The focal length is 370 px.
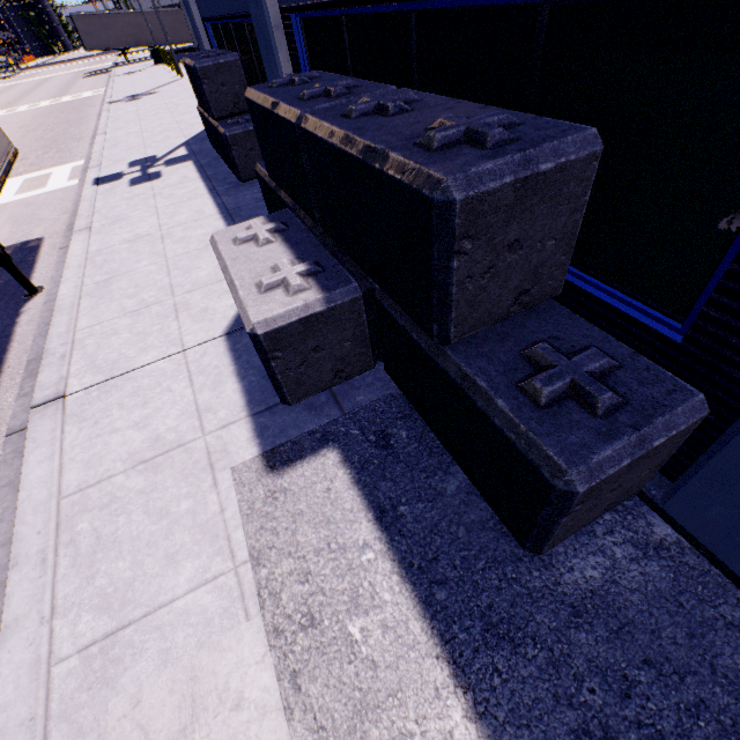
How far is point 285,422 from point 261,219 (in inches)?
88.9

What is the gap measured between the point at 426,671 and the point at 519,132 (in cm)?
298

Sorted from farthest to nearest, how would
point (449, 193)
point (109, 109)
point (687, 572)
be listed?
point (109, 109) > point (687, 572) > point (449, 193)

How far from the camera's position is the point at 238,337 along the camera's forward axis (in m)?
4.27

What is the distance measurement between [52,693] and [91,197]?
31.9 feet

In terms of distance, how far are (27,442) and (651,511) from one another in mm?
5339

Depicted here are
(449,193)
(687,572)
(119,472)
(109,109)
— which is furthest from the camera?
(109,109)

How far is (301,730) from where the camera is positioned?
6.60ft

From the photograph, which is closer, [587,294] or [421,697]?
[421,697]

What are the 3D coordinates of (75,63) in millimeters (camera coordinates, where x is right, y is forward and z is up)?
(-49285, 61969, 51415)

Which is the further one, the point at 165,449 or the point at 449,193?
the point at 165,449

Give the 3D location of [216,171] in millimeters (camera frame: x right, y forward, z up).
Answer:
(-3626, 8758, 4694)

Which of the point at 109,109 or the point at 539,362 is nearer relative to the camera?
the point at 539,362

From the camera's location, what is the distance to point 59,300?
17.5 feet

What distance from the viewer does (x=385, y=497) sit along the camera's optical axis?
286cm

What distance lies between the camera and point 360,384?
12.1 ft

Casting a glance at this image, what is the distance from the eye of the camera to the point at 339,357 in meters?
3.28

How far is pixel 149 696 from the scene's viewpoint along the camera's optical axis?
2.28 meters

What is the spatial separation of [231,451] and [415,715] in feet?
7.52

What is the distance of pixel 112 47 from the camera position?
124 feet

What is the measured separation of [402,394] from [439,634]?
1.89 meters

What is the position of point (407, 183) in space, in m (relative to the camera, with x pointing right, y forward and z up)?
(0.18, 1.79, 0.90)

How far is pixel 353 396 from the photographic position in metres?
3.59
